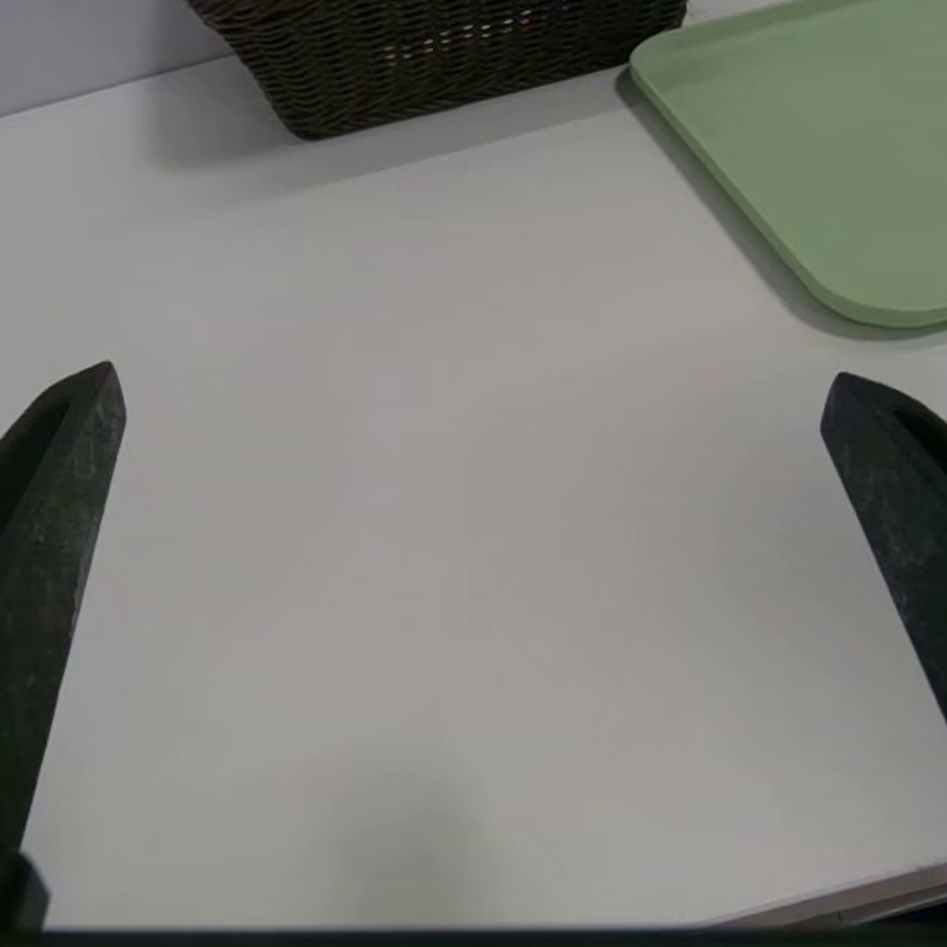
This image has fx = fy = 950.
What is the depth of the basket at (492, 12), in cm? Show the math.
Physical size ≈ 26.0 cm
Opposite edges: (199, 16), (681, 16)
Size in pixels = 681 - 199 = 482 px
Depth = focal length × physical size / size in pixels = 950 × 26.0 / 482 = 51.2 cm
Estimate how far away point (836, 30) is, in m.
0.51
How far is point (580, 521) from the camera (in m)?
0.32
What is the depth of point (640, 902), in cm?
23.1
